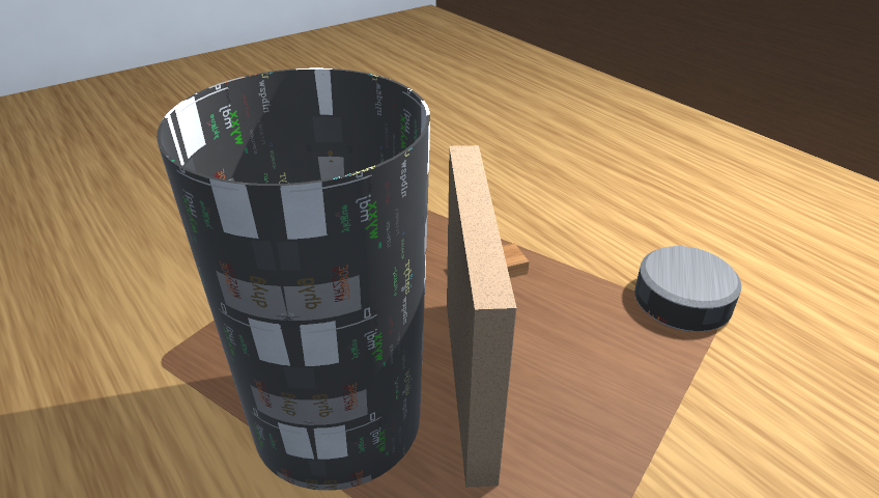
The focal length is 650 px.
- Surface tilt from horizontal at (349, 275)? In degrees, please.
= 88
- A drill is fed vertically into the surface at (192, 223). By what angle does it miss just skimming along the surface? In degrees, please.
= 2
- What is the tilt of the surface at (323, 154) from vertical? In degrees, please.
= 2
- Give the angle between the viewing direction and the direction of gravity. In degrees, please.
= 54
